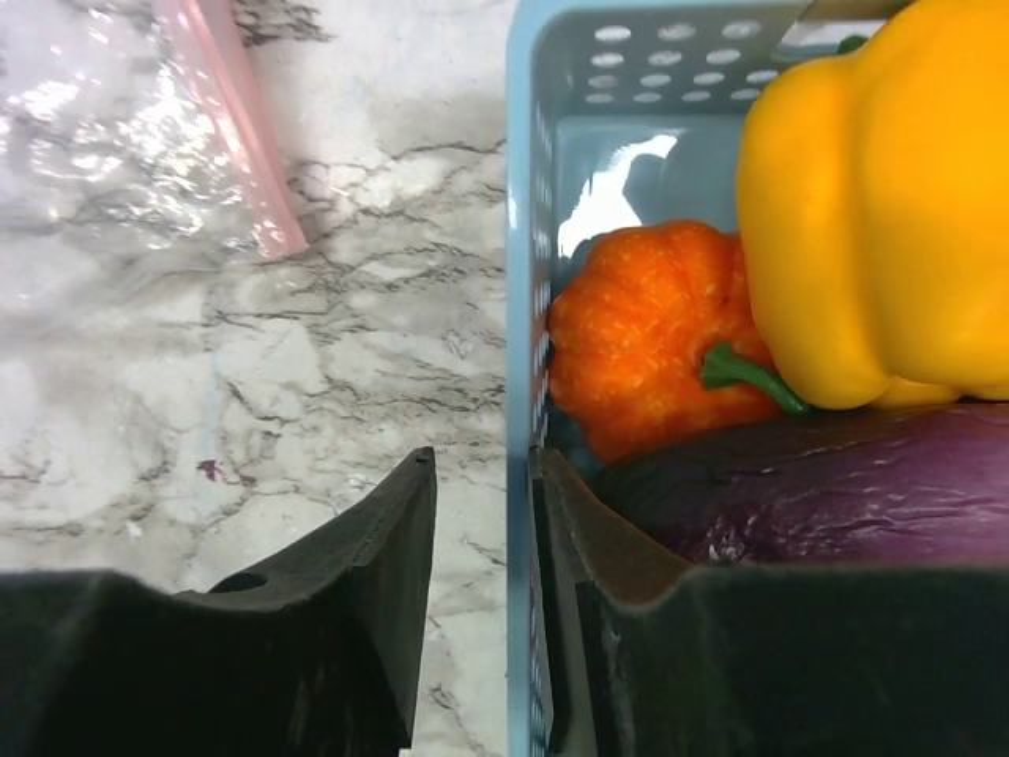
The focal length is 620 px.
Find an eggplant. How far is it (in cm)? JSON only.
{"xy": [888, 488], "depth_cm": 12.5}
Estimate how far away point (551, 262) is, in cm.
20.2
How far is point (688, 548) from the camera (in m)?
0.136
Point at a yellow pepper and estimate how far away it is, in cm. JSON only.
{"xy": [874, 177], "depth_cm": 12.3}
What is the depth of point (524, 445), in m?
0.148
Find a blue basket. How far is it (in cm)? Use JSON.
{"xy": [632, 95], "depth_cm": 18.4}
